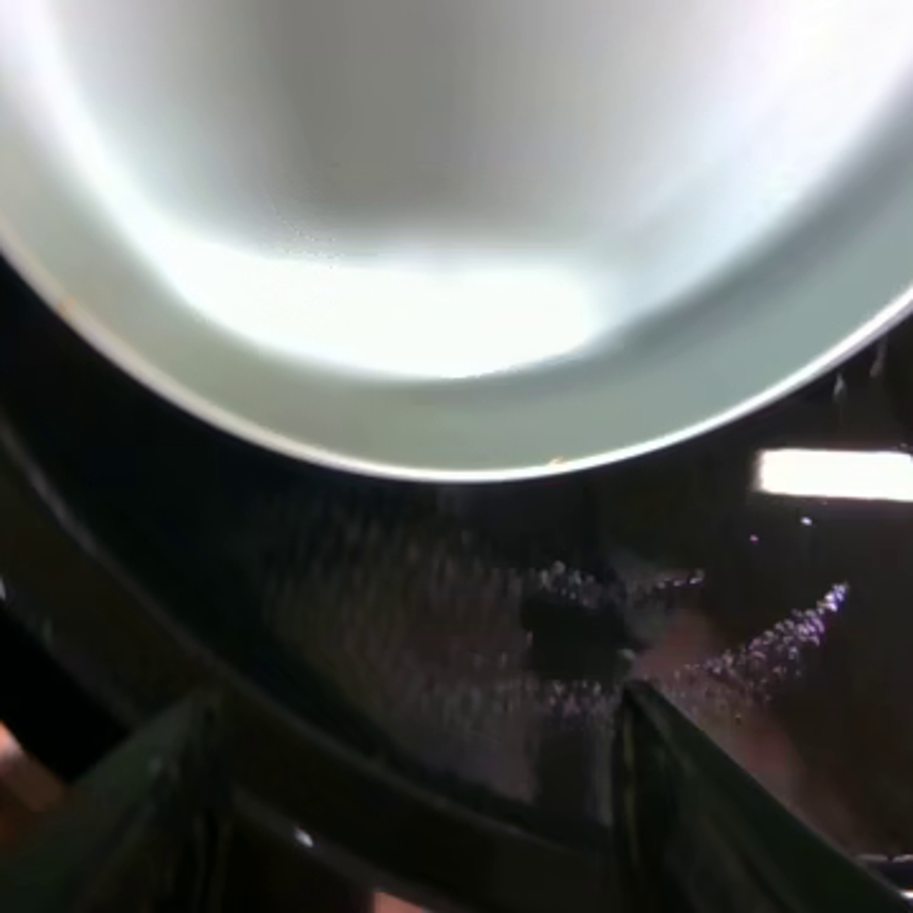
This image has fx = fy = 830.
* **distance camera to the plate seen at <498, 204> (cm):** 14.1
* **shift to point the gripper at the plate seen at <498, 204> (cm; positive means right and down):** 1.4, -5.1
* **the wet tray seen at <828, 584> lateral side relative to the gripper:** right
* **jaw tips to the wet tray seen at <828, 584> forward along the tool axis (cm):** 5.6
